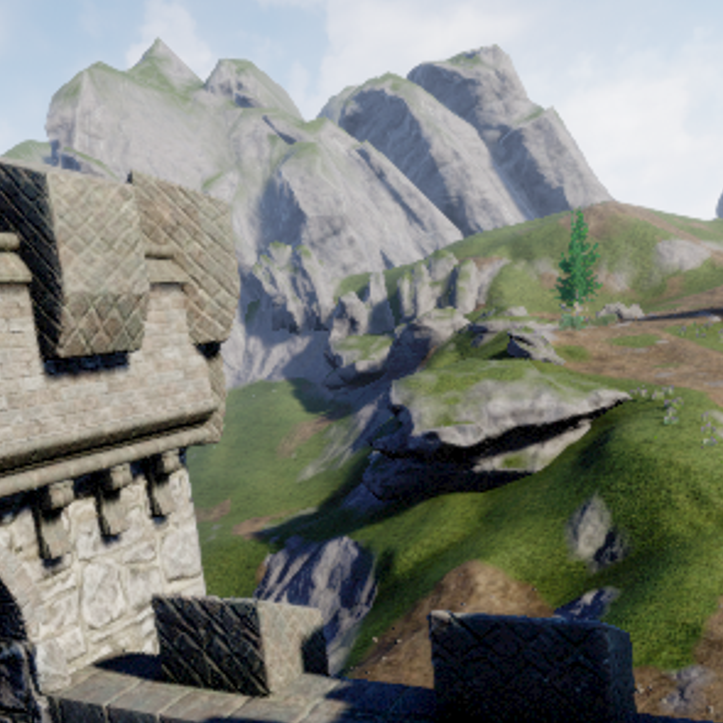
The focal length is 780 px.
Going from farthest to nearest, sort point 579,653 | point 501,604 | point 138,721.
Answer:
point 501,604
point 138,721
point 579,653

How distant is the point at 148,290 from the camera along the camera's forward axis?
28.7 feet

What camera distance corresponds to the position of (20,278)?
298 inches

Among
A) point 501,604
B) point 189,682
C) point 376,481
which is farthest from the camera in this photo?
point 376,481

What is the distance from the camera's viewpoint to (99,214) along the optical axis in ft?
26.7

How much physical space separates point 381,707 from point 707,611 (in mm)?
27426

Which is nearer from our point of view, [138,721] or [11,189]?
[138,721]

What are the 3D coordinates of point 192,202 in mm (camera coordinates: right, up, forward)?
(-2252, 2032, 10327)

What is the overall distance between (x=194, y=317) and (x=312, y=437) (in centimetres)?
6820

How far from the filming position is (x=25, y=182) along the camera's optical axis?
7649 mm

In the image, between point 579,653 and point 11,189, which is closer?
point 579,653

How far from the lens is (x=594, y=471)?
1676 inches

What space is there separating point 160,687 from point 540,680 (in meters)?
3.85

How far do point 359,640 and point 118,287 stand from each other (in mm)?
35310

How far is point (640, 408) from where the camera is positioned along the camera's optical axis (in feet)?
161

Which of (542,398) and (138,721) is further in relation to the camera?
(542,398)

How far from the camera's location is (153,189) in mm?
10144

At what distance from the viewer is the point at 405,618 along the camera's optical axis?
39125mm

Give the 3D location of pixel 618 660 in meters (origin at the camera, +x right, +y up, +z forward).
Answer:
(2.00, -2.41, 6.46)

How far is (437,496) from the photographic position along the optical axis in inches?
1987

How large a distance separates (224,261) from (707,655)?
25.4 meters

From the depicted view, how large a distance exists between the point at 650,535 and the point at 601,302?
47.8 metres

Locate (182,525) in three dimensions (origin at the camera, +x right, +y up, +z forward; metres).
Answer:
(-2.48, -2.27, 10.40)
